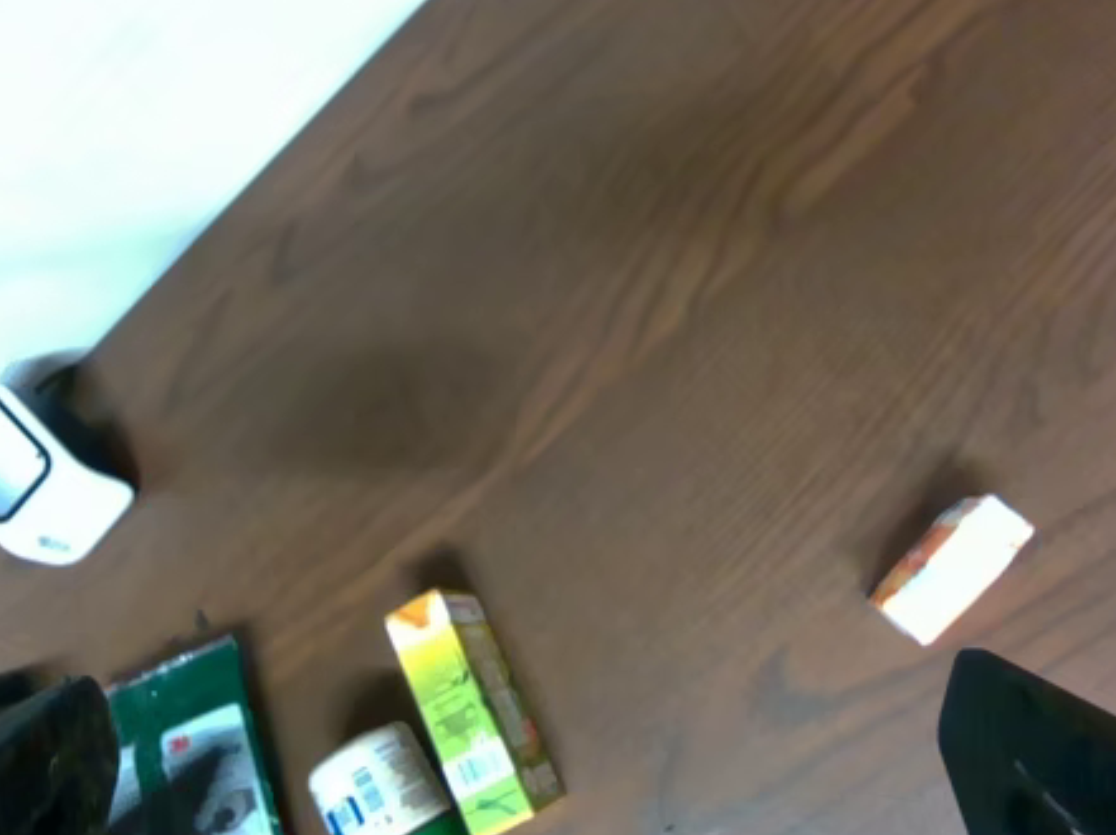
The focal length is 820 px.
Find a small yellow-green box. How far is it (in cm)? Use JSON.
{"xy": [479, 727], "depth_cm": 44.2}
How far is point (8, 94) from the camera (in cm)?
51.9
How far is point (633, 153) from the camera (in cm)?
54.5
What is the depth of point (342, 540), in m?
0.566
